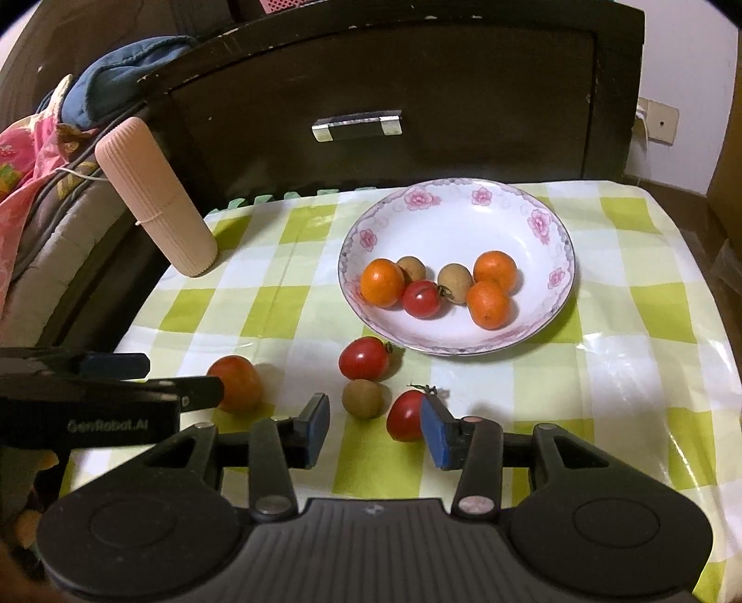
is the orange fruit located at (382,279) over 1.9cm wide Yes.
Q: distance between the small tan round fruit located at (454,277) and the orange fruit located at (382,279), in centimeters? 5.1cm.
